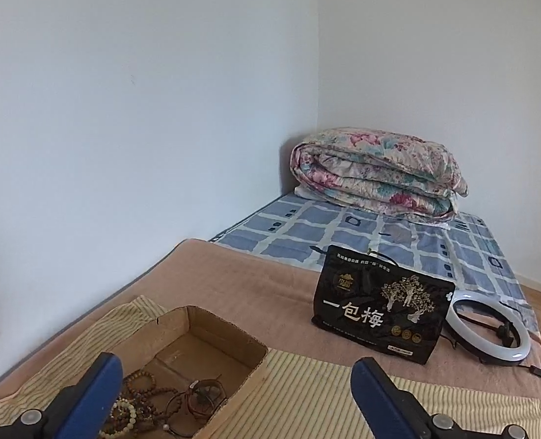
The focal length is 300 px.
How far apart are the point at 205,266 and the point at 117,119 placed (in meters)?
0.39

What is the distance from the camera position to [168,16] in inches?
21.99

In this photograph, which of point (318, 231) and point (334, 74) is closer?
point (318, 231)

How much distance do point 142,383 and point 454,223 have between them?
1.37m

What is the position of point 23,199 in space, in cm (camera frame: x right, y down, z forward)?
(-38.6, -5.1, 36.3)

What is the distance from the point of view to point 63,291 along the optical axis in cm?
45.5

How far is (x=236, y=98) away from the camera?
34.93 inches

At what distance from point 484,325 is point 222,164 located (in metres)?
0.82

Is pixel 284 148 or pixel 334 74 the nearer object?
pixel 284 148

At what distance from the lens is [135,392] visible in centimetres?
33.9

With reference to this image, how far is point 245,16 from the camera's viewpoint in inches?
32.78

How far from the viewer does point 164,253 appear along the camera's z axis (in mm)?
721

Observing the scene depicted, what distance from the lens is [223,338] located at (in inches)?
17.05

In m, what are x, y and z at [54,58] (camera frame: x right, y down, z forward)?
(-0.337, -0.291, 0.355)

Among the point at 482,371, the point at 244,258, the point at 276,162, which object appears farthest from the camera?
the point at 276,162

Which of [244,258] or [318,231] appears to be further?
[318,231]

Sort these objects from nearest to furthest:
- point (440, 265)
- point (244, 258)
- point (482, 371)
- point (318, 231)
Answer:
point (482, 371)
point (244, 258)
point (440, 265)
point (318, 231)

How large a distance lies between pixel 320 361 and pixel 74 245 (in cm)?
48.4

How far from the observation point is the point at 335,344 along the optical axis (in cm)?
48.2

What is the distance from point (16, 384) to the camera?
11.88 inches

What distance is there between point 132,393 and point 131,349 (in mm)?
65

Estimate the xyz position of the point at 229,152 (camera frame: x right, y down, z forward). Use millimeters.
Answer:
(-122, -208, 913)

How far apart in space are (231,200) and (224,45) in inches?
19.46
